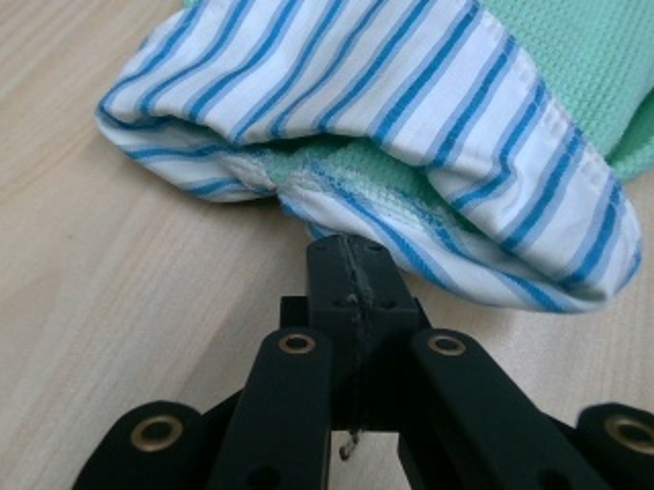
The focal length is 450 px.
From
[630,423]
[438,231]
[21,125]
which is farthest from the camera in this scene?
[21,125]

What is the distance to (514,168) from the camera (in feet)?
0.350

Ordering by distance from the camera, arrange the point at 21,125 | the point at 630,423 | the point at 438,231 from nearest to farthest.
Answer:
1. the point at 630,423
2. the point at 438,231
3. the point at 21,125

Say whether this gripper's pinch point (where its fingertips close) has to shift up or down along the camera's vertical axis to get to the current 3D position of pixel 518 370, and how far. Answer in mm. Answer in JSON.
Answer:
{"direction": "down", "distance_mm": 27}

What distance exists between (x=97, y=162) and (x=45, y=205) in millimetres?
20

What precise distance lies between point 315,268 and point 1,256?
0.096 m

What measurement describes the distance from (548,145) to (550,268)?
0.031 meters

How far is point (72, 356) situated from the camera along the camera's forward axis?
113 millimetres

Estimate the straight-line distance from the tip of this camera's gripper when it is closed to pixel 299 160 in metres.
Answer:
0.033

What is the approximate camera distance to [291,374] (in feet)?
0.209

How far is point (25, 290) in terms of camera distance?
0.385ft

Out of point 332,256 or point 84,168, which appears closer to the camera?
point 332,256

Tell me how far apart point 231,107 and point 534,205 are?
8.2 centimetres

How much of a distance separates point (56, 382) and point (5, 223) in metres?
0.050

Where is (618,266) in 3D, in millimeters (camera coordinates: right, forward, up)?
(65, 102, -5)

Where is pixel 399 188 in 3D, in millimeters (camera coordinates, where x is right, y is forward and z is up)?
(19, 116, 15)

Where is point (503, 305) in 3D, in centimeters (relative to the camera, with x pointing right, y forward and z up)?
(4.2, 10.8, -1.4)

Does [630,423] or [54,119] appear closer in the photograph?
[630,423]

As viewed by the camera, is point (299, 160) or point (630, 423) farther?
point (299, 160)

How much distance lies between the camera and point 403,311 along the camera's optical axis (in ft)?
0.250

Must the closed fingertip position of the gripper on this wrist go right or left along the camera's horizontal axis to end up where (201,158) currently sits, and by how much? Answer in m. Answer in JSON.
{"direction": "left", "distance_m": 0.040}

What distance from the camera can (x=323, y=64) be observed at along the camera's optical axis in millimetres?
126

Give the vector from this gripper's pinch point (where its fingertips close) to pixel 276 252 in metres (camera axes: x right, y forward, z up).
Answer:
(-0.019, 0.015, 0.005)

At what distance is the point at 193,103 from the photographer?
0.396ft

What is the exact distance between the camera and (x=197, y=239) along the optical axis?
0.128 metres

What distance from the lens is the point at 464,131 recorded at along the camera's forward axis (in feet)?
0.357

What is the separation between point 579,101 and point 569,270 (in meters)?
0.057
